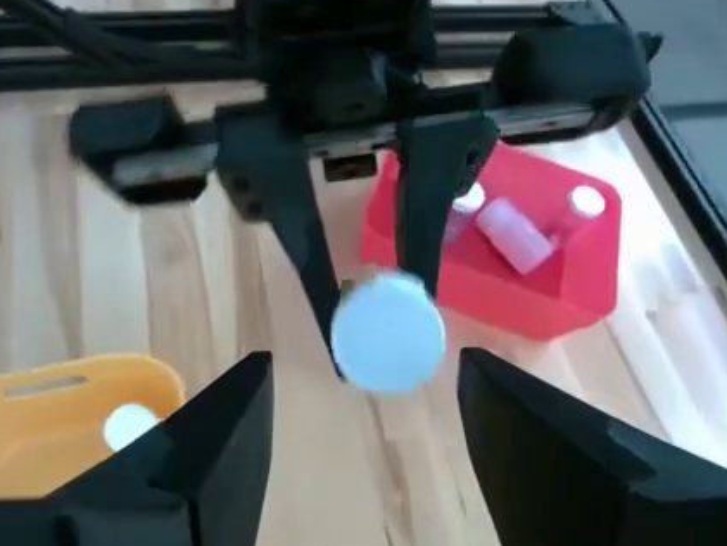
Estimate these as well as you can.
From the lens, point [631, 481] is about 63 mm away.
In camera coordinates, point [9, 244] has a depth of 391 mm.
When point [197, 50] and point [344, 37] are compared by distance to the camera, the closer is point [344, 37].
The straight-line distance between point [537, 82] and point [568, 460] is 135 mm.
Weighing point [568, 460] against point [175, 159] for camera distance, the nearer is point [568, 460].
